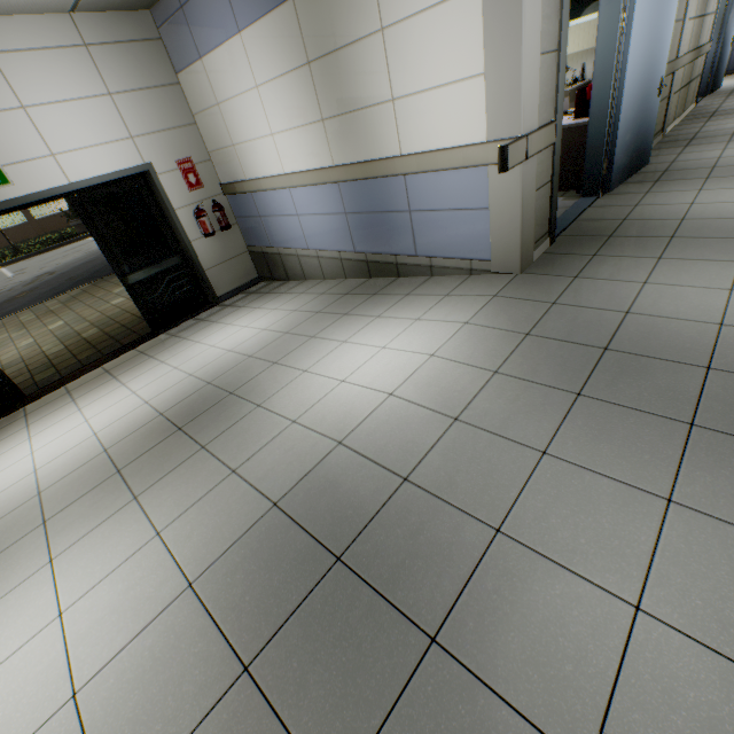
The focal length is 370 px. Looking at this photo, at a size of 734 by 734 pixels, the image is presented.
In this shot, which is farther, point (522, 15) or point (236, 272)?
point (236, 272)

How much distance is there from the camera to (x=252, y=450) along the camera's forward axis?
96.1 inches

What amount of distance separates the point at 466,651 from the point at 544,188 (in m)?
3.71

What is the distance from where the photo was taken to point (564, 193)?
207 inches

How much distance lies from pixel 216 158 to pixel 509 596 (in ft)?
22.2

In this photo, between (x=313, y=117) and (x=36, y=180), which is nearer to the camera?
(x=313, y=117)

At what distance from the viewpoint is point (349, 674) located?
1.29 metres

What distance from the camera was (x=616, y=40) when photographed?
3.88 metres

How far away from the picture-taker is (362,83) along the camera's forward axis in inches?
139

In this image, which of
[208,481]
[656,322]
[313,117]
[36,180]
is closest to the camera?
[208,481]

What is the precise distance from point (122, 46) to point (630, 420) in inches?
276

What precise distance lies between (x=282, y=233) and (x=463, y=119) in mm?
3400

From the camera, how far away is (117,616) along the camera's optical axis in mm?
1674

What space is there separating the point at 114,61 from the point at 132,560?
6.11 meters

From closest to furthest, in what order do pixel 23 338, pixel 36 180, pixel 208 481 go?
1. pixel 208 481
2. pixel 36 180
3. pixel 23 338

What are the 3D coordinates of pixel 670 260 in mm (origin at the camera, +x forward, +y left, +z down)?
(3082, -2547, -891)

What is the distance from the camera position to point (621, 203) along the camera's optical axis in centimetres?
443

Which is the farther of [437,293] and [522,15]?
[437,293]

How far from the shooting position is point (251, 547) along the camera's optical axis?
1.78 meters

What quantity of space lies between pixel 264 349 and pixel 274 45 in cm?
326

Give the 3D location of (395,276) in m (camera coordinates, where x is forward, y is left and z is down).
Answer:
(4.64, -0.35, -1.14)

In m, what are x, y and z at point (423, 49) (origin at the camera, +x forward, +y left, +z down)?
(3.02, -0.47, -2.61)

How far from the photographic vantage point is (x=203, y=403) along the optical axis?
3293 mm
